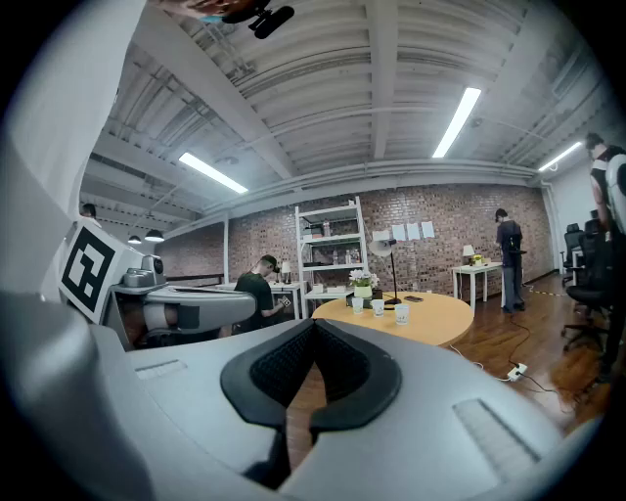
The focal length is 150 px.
true distance pixel <448, 299> to pixel <240, 236> (m) ... 3.77
pixel <383, 266> depth value (m) ... 2.40
dist pixel <383, 266> to pixel <423, 203> (m) ... 1.39
